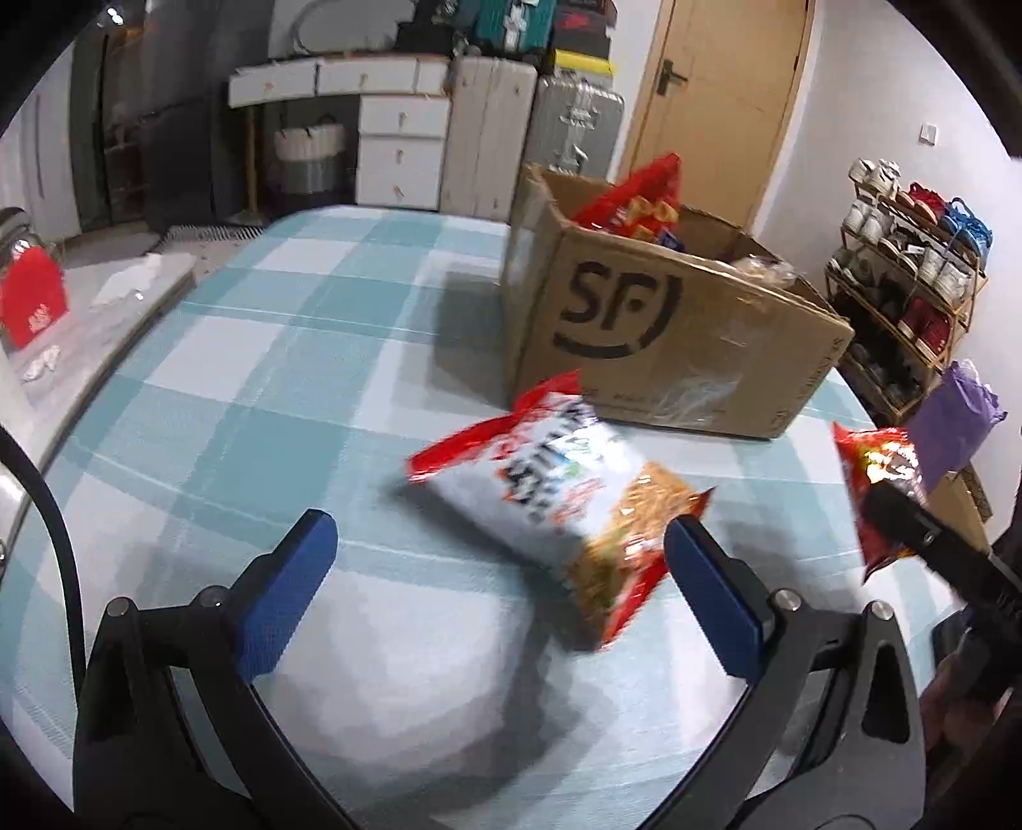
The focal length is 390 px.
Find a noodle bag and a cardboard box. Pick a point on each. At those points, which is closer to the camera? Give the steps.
Noodle bag: pixel (544, 477), depth ≈ 16.5 cm
Cardboard box: pixel (672, 341), depth ≈ 21.5 cm
Comparison: 16.5 < 21.5
Answer: noodle bag
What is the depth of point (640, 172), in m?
0.209
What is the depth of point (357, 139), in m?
1.656
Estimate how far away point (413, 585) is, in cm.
16.6
